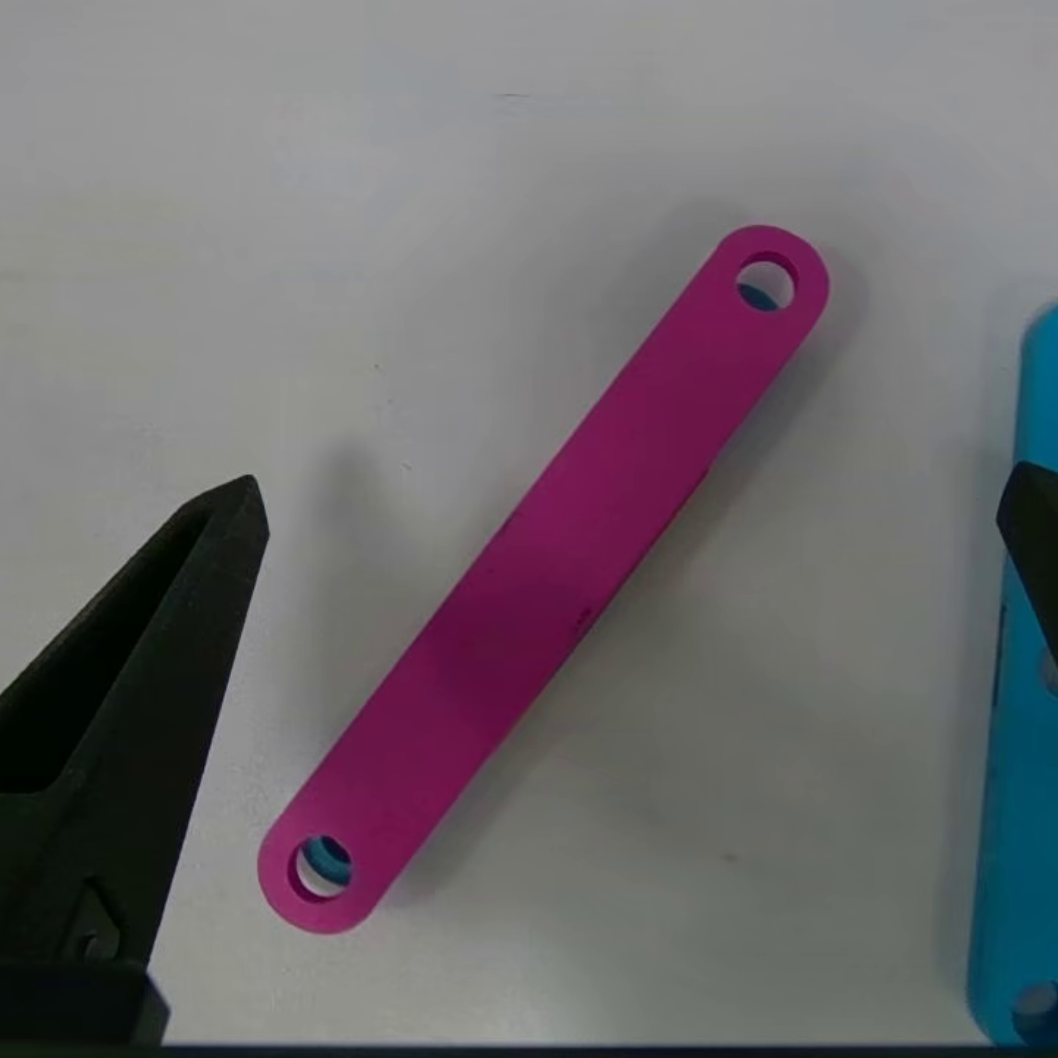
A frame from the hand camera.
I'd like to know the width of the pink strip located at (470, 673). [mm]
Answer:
19
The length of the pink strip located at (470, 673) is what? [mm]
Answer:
129
